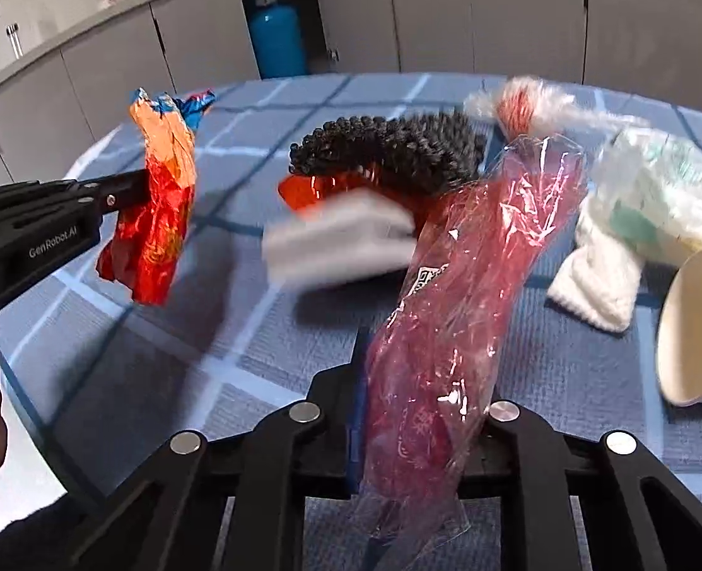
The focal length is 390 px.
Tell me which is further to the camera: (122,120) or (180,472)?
(122,120)

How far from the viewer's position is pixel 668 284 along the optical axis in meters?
0.168

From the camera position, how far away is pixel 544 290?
0.624ft

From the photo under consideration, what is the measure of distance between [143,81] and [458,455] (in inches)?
63.50

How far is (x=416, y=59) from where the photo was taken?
4.467 feet

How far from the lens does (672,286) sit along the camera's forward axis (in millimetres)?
144

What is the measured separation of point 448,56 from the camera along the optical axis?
1.240m

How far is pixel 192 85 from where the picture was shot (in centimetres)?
135.9

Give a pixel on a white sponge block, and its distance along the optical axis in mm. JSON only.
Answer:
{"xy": [339, 238], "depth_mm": 170}

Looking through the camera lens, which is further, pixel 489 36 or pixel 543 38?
pixel 489 36

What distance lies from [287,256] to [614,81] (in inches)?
45.96

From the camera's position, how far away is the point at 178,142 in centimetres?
20.1

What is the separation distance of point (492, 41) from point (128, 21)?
1.340 m

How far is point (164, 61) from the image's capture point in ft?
3.992

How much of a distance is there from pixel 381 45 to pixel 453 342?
67.26 inches

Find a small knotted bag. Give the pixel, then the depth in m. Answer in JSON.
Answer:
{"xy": [528, 106], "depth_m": 0.243}

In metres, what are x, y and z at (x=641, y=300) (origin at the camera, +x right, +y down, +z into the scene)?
(0.156, 0.013, 0.168)

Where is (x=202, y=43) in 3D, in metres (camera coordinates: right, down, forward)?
(-0.642, -0.953, 1.280)

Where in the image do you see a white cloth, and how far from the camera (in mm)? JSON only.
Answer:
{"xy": [598, 270], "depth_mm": 170}

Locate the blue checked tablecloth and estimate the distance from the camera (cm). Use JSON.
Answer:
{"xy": [270, 352], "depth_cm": 19.7}

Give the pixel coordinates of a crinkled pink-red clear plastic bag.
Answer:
[460, 282]

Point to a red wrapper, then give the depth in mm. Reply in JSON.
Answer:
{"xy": [308, 191], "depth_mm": 240}

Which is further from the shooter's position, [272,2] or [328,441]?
[272,2]
